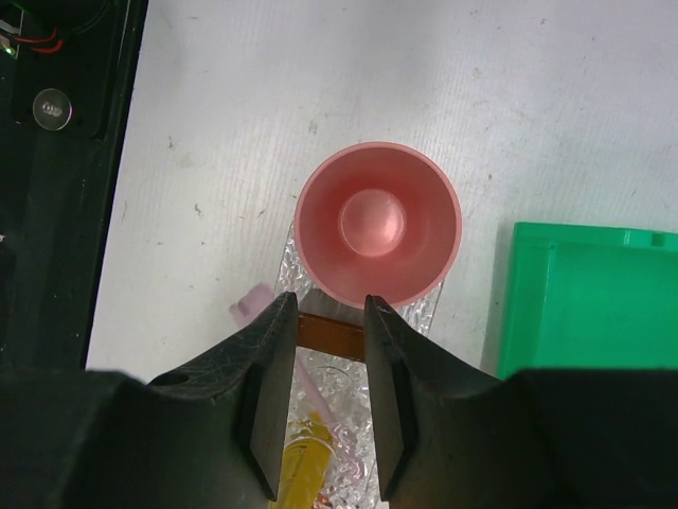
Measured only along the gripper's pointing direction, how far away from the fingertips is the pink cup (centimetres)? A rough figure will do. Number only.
13
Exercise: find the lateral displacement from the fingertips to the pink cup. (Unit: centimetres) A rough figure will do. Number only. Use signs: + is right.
3
